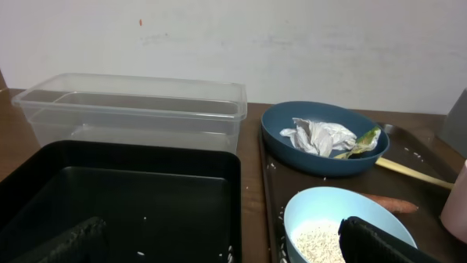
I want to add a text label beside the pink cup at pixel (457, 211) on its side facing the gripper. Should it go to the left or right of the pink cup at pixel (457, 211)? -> left
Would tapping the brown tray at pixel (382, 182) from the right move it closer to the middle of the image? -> yes
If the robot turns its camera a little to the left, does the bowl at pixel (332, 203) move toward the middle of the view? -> no
